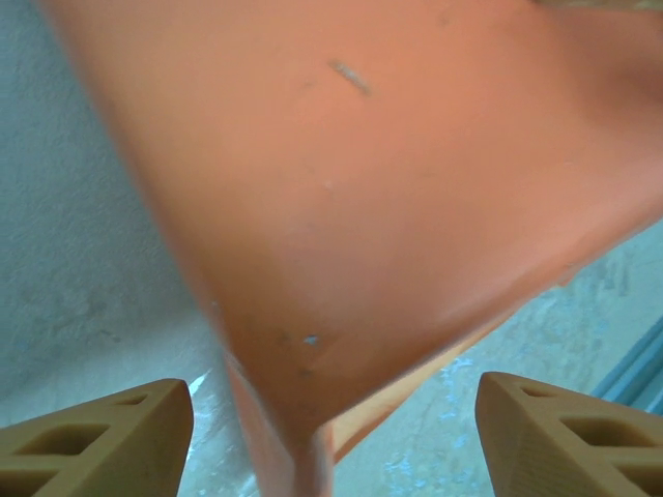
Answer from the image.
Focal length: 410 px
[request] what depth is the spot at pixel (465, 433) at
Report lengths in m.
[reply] Looks like 0.19 m.
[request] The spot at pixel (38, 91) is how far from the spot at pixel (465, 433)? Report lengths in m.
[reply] 0.21 m or so.
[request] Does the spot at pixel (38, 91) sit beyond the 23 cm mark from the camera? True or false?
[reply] false
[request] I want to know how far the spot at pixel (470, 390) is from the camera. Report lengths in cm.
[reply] Somewhere near 19 cm.
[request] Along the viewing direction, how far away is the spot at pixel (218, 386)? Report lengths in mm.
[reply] Maybe 137 mm.
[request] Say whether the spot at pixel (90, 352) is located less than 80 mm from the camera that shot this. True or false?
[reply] false
